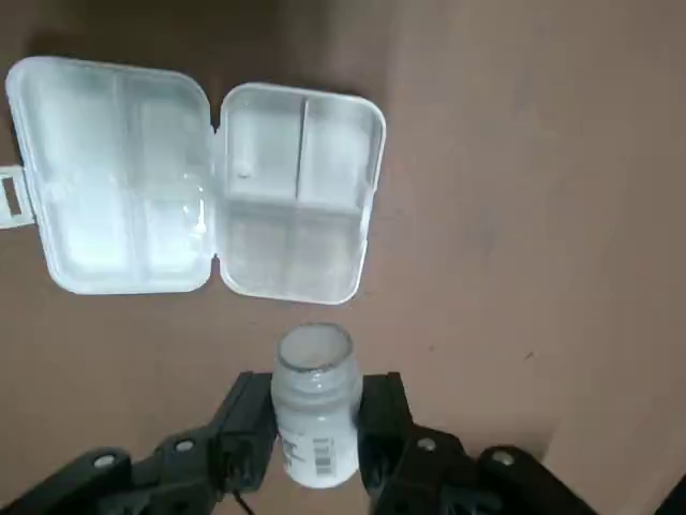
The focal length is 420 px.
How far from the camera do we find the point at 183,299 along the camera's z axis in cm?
24.5

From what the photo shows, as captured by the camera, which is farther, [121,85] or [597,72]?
[597,72]

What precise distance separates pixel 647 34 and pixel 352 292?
0.649 feet

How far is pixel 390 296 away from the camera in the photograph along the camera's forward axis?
26.4 centimetres

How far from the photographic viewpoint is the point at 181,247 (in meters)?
0.215

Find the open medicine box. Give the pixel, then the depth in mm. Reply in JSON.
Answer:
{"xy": [289, 193], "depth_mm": 206}

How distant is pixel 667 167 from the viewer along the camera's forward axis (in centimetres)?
24.4

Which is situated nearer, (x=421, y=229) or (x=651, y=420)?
(x=421, y=229)

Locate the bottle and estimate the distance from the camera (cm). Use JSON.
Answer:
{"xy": [312, 363], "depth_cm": 11.5}

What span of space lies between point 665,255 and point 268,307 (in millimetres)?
266

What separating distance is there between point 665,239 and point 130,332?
1.138 ft

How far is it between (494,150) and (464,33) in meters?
0.062

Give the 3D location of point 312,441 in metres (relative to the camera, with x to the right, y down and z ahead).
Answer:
(-0.010, 0.052, 0.120)

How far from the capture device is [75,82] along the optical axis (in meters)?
0.166

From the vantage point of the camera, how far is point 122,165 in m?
0.190

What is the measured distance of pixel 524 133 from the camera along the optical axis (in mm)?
223

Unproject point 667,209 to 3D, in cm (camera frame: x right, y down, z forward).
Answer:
(20.2, -3.3, 25.9)

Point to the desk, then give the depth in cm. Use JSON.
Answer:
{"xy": [515, 215], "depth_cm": 24.7}

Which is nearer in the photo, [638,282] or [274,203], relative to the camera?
[274,203]

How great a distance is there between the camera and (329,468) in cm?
12.7
